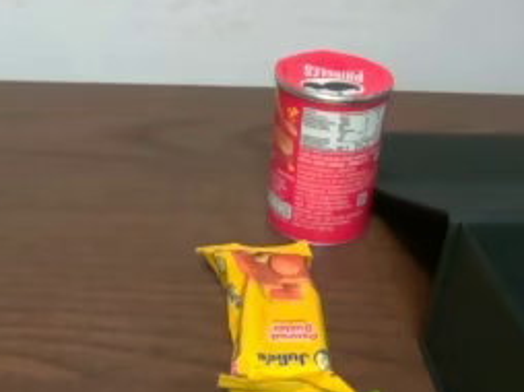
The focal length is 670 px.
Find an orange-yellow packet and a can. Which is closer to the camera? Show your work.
Orange-yellow packet: at (275, 310), depth ≈ 32.3 cm
Can: at (335, 87), depth ≈ 38.4 cm
Comparison: 32.3 < 38.4
Closer to the camera: orange-yellow packet
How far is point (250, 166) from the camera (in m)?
0.50
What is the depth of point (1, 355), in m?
0.33
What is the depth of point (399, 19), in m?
0.62
